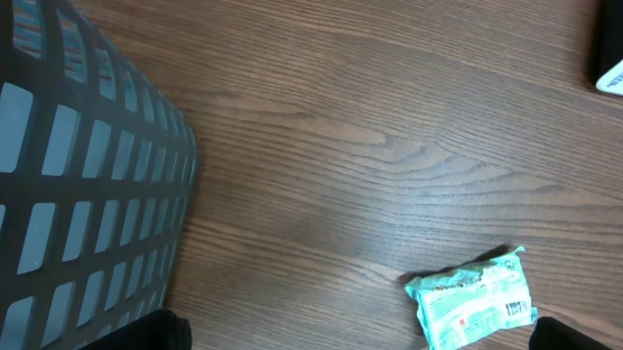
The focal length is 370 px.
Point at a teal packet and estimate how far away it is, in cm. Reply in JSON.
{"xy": [474, 297], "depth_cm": 33.4}
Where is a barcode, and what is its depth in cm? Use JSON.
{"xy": [517, 307], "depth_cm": 34.3}
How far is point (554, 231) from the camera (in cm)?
36.7
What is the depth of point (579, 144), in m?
0.369
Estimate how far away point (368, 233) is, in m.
0.353
